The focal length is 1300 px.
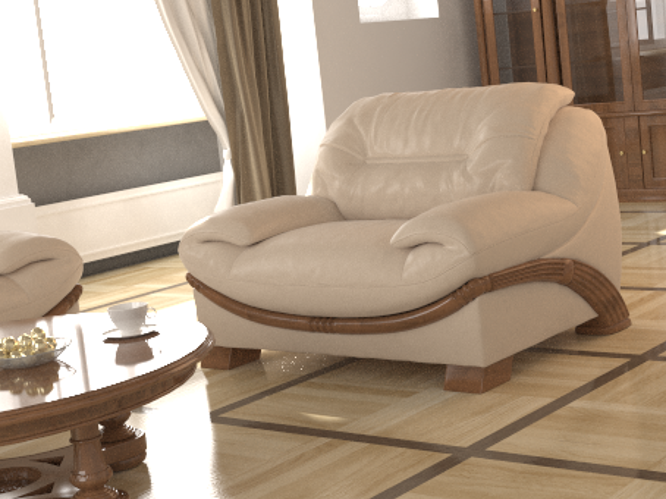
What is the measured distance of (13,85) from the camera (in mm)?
6699

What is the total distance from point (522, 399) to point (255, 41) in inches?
154

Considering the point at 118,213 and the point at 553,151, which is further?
the point at 118,213

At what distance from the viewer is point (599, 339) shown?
446 centimetres

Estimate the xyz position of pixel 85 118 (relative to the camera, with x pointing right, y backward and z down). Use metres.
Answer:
(-1.40, -7.48, -0.75)

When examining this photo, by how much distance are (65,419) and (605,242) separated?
2244 mm

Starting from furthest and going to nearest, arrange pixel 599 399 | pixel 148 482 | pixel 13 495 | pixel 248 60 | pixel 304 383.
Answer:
pixel 248 60, pixel 304 383, pixel 599 399, pixel 148 482, pixel 13 495

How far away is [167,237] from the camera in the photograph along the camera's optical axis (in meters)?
7.66

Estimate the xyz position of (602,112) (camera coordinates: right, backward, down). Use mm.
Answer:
(1662, -7925, -846)

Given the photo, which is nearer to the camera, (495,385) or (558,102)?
(495,385)

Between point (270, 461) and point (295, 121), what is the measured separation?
4316 millimetres

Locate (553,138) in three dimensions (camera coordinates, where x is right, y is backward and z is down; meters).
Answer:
(0.77, -4.47, -0.38)

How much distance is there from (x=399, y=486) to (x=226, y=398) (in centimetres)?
118

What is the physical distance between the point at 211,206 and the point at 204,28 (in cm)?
128

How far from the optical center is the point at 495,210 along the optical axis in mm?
4037

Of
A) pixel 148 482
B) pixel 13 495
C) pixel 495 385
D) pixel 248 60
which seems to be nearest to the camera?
pixel 13 495

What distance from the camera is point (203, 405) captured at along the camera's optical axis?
4.21m

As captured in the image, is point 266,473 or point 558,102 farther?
point 558,102

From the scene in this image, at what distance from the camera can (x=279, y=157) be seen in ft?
24.2

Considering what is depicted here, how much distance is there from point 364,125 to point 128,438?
1.73 m

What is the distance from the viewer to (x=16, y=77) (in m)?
6.71

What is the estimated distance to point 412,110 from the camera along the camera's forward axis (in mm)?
4769

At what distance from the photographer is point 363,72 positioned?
7.75 meters
